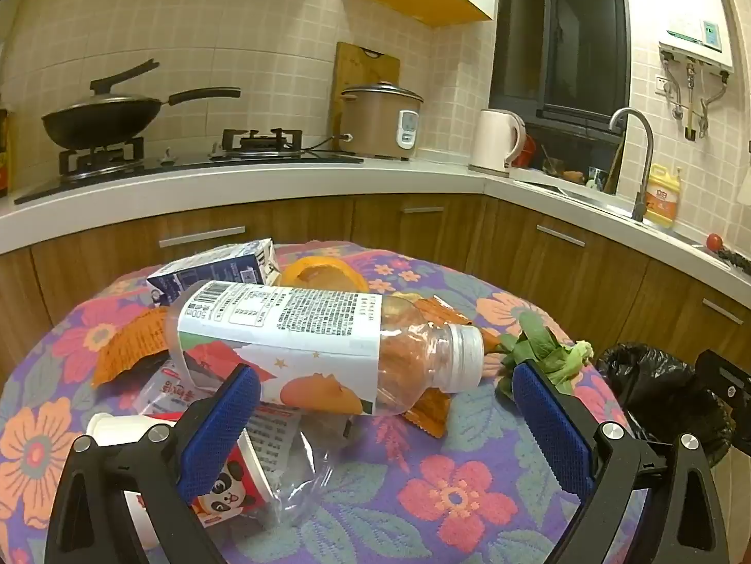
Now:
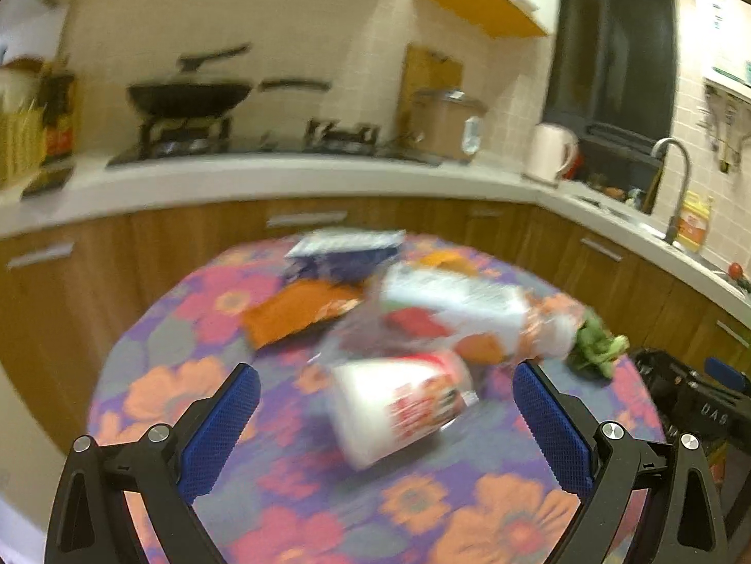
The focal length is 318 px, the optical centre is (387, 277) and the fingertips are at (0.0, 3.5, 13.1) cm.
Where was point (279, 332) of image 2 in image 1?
[115, 370]
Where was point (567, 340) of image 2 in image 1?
[474, 366]
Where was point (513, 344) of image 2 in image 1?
[371, 385]
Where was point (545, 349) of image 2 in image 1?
[444, 381]
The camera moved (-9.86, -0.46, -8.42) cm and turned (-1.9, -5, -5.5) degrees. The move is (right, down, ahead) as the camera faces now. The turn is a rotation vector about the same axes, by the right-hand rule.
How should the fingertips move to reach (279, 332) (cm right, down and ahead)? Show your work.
Match in image 1: (115, 370)
Lens distortion: too large to triangulate
Depth ≈ 28.4 cm
Right of the camera ≈ -10.1 cm
Down from the camera ≈ 5.2 cm
Offset = (right, down, depth) − fingertips = (-10.1, 5.2, 28.4) − (0.0, 3.5, 13.1) = (-10.1, 1.7, 15.3) cm
Between the fingers? no
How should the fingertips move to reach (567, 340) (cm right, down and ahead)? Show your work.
Match in image 1: (474, 366)
Lens distortion: too large to triangulate
Depth ≈ 24.2 cm
Right of the camera ≈ 15.7 cm
Down from the camera ≈ 5.5 cm
Offset = (right, down, depth) − fingertips = (15.7, 5.5, 24.2) − (0.0, 3.5, 13.1) = (15.7, 2.0, 11.1) cm
Between the fingers? no
